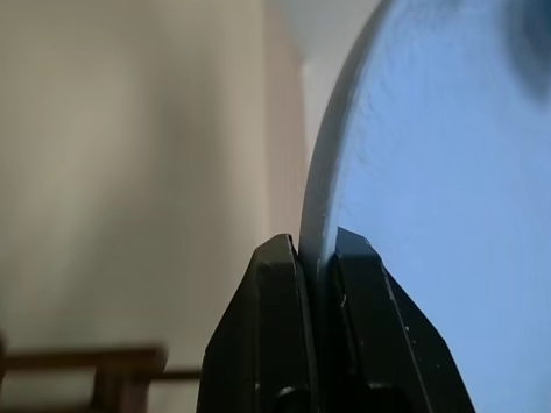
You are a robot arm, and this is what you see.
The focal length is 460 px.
[INFO] farther from viewpoint the point at (525, 105) vs the point at (463, 397): point at (525, 105)
[INFO] farther from viewpoint the point at (369, 65) vs the point at (529, 4): point at (529, 4)
[INFO] farther from viewpoint the point at (537, 83) vs the point at (274, 298): point at (537, 83)
[INFO] depth to the point at (539, 36) (mm): 160
